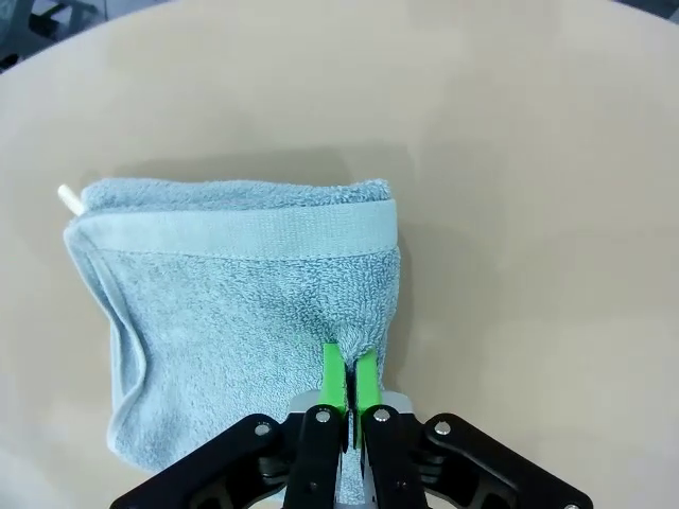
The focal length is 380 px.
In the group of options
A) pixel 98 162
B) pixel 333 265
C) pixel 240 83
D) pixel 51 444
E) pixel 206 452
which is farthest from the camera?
pixel 51 444

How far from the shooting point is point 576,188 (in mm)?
163

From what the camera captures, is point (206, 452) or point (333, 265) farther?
point (333, 265)

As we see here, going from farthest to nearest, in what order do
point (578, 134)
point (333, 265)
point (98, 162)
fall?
1. point (98, 162)
2. point (578, 134)
3. point (333, 265)

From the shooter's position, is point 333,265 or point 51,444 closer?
point 333,265

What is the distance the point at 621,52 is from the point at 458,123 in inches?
4.37

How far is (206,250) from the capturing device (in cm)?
14.2

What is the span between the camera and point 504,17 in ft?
0.51

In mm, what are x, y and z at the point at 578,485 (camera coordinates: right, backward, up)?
(152, -182, -143)

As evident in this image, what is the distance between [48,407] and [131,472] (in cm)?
9.7

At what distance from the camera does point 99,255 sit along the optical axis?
0.514ft

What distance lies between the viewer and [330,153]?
180 millimetres

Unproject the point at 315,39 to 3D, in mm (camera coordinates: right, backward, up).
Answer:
(-13, -173, 113)

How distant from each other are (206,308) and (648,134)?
0.24m

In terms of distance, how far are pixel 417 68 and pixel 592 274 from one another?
0.444 feet

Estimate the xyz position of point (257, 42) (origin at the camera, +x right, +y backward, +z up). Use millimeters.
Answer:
(-44, -178, 116)

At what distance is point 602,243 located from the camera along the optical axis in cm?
16.4

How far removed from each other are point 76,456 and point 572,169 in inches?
16.27

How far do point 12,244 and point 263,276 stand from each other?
0.823ft

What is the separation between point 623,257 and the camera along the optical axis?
16.3 cm

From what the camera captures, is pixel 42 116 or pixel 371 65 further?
pixel 42 116

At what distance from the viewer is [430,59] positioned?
6.54 inches

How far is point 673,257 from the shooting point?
15.7 cm
